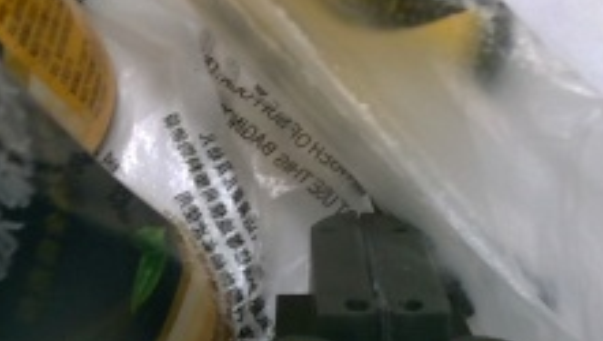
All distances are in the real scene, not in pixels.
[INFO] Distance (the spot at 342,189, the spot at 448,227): 26 mm
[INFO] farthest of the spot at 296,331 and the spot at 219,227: the spot at 219,227
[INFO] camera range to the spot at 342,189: 133 mm
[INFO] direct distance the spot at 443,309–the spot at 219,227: 67 mm
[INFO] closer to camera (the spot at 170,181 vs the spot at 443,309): the spot at 443,309
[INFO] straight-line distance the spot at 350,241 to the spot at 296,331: 25 mm
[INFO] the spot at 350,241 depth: 104 mm
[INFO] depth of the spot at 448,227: 119 mm
